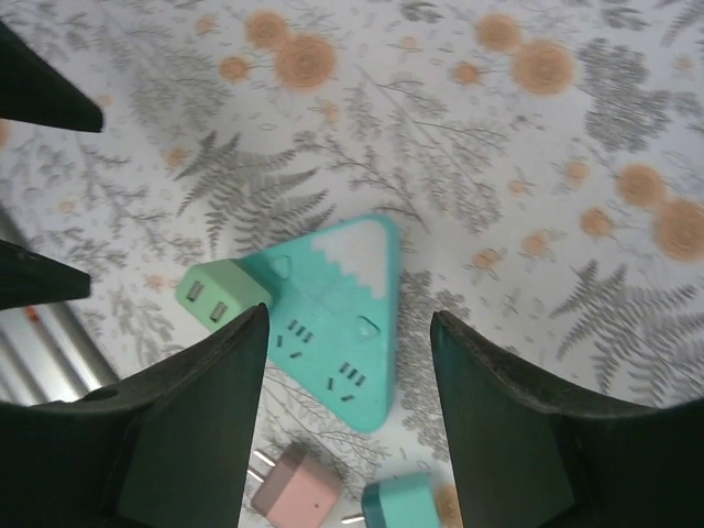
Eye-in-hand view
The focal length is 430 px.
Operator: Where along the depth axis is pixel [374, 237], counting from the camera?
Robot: about 26.0 centimeters
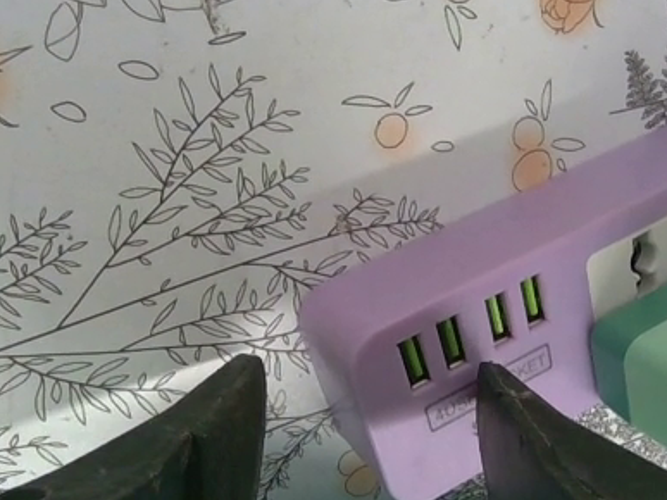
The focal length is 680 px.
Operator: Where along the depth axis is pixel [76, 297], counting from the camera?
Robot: about 14.3 centimeters
